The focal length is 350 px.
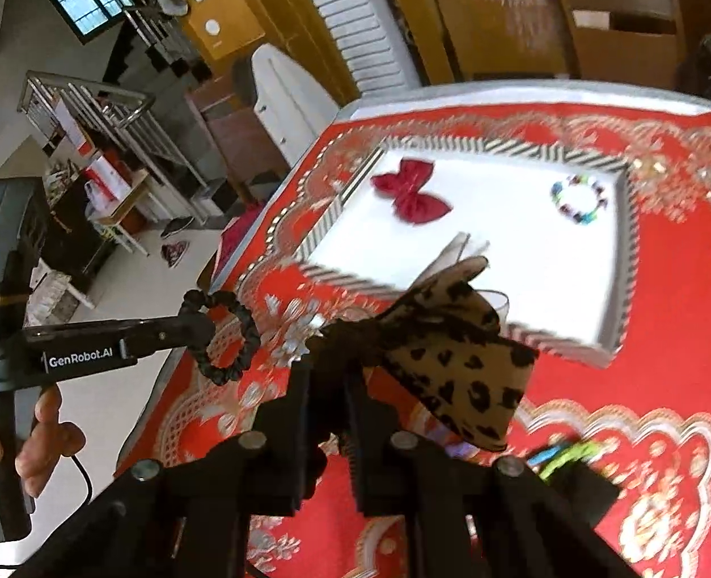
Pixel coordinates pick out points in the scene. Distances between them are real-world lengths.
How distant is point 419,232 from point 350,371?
285mm

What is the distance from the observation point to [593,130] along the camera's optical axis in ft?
1.190

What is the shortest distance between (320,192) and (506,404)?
1.464ft

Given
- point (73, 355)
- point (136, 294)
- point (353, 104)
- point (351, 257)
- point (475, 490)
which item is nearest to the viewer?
point (475, 490)

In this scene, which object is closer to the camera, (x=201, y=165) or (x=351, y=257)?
(x=351, y=257)

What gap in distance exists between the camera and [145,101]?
5.114 feet

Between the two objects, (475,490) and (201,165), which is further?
(201,165)

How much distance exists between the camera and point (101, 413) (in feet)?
5.031

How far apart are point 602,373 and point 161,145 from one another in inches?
100.31

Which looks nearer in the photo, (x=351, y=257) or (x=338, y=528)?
(x=338, y=528)

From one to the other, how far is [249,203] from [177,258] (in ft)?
3.751

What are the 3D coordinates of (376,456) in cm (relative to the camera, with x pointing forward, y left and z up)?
(7.8, -0.6, -4.1)

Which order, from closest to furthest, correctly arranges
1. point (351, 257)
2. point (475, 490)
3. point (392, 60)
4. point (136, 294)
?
point (475, 490), point (351, 257), point (392, 60), point (136, 294)

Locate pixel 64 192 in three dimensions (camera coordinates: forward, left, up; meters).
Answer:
(2.347, 2.736, 0.922)

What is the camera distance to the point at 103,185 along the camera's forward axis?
6.659 ft

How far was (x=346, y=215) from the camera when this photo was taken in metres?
0.425

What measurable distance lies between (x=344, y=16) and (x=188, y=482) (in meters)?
1.244

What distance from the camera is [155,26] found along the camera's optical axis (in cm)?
236.2

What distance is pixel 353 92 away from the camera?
1.147 meters

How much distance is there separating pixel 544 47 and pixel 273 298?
963 millimetres

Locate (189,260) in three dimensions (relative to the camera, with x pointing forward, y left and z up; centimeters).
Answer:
(203.5, 105.9, 18.4)

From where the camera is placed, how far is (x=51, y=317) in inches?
84.37

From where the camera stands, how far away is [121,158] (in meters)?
2.113
